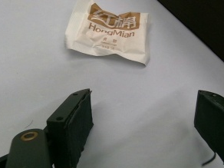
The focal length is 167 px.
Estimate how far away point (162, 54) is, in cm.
13.5
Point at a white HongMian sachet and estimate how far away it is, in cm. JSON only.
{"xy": [110, 31], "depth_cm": 13.3}
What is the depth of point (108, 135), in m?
0.103
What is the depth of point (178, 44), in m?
0.141
